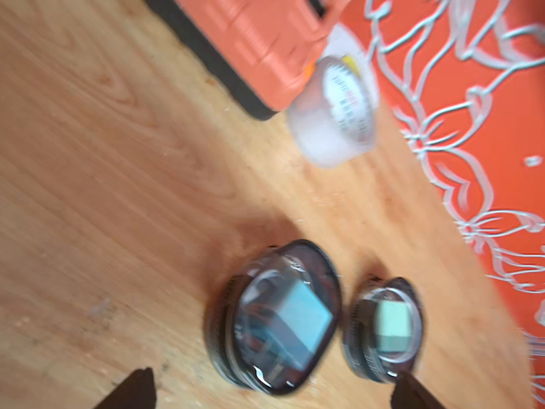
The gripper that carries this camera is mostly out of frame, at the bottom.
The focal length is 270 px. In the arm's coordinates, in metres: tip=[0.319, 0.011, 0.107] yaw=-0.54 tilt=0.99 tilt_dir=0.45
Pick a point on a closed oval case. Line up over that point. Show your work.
Closed oval case: pixel (220, 333)
Going straight down, the gripper lands at: (179, 359)
Error right in the image ~ 0.017 m
Error up in the image ~ 0.014 m
Image right, in the arm's axes = (cos(yaw), sin(yaw)) = (cos(-0.54), sin(-0.54)) = (0.858, -0.514)
Image up, in the arm's axes = (-sin(yaw), cos(yaw)) = (0.514, 0.858)
Move = error right * image right + error up * image up = 0.017 * (0.858, -0.514) + 0.014 * (0.514, 0.858) = (0.022, 0.003) m
Goal = tip + move = (0.319, 0.011) + (0.022, 0.003) = (0.341, 0.014) m
Length of the move = sqrt(0.022**2 + 0.003**2) = 0.022 m
Lined up to begin with (within 0.02 m)? 0.022 >= 0.02, so no
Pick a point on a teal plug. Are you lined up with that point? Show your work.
Teal plug: pixel (392, 322)
Going straight down, the gripper lands at: (179, 359)
Error right in the image ~ 0.199 m
Error up in the image ~ 0.020 m
Image right, in the arm's axes = (cos(yaw), sin(yaw)) = (cos(-0.54), sin(-0.54)) = (0.858, -0.514)
Image up, in the arm's axes = (-sin(yaw), cos(yaw)) = (0.514, 0.858)
Move = error right * image right + error up * image up = 0.199 * (0.858, -0.514) + 0.020 * (0.514, 0.858) = (0.181, -0.085) m
Goal = tip + move = (0.319, 0.011) + (0.181, -0.085) = (0.500, -0.074) m
Length of the move = sqrt(0.181**2 + (-0.085)**2) = 0.200 m
Lined up (within 0.02 m)? 0.200 >= 0.02, so no
